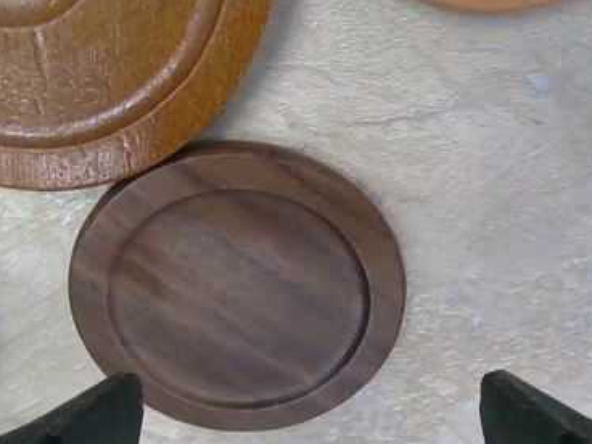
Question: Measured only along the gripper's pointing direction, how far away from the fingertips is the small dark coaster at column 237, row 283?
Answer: 3.0 centimeters.

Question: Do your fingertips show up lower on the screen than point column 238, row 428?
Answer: No.

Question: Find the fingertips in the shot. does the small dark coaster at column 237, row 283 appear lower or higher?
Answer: Higher.

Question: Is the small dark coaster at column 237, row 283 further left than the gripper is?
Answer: Yes.

